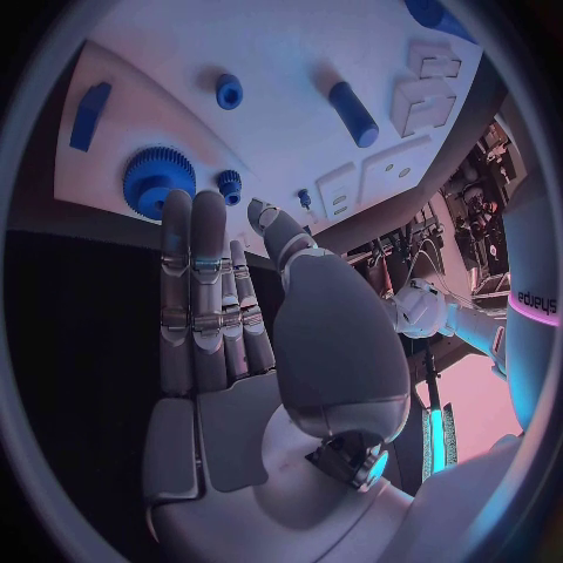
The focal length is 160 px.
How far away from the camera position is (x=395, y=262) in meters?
1.173

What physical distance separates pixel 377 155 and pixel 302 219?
14.8 cm

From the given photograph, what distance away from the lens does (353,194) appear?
0.225 meters

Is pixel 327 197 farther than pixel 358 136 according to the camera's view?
Yes

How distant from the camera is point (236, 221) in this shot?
0.672ft

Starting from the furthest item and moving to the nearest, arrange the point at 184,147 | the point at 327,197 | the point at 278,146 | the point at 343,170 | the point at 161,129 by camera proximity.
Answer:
the point at 327,197
the point at 343,170
the point at 278,146
the point at 184,147
the point at 161,129

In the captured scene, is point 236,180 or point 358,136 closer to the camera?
point 358,136

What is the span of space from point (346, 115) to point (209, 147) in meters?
0.101

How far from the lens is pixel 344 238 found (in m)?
0.469

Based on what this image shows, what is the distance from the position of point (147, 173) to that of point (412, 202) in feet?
1.877

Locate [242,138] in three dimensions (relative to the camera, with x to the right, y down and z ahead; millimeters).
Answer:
(-28, -90, 104)

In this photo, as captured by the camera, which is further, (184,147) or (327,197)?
(327,197)

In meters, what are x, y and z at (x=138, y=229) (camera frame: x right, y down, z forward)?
(-0.175, -0.053, 0.151)

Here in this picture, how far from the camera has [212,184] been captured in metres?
0.136

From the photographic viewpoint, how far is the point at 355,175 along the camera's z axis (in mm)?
184

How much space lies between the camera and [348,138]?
0.421ft

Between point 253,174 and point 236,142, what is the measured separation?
40 millimetres

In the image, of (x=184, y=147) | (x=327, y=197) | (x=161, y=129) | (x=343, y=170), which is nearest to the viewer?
(x=161, y=129)

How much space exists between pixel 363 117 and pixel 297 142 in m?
0.068

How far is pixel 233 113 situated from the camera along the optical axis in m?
0.083

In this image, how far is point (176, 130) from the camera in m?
0.077

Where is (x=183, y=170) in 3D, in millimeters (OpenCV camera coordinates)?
(-71, -67, 96)

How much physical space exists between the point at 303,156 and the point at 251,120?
6.6 centimetres
